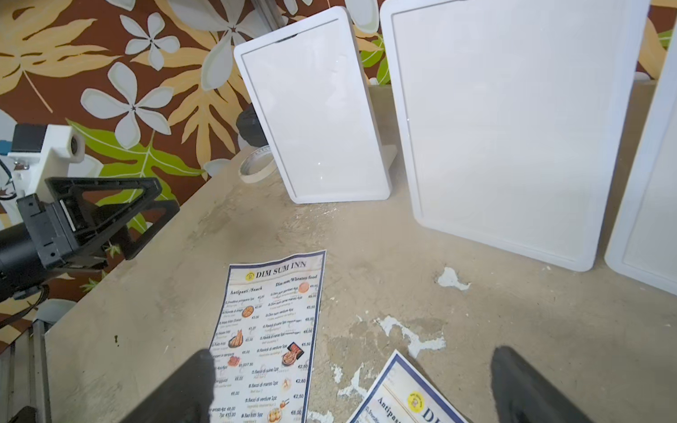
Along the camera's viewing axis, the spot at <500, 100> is twenty-two centimetres out.
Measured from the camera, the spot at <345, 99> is thirty-five centimetres away.
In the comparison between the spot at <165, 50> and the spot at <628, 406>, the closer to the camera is the spot at <628, 406>.
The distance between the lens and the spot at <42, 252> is twenty-seven centimetres.
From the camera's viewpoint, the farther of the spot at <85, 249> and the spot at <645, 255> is the spot at <85, 249>.
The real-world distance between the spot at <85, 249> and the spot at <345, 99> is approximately twenty-eight centimetres.
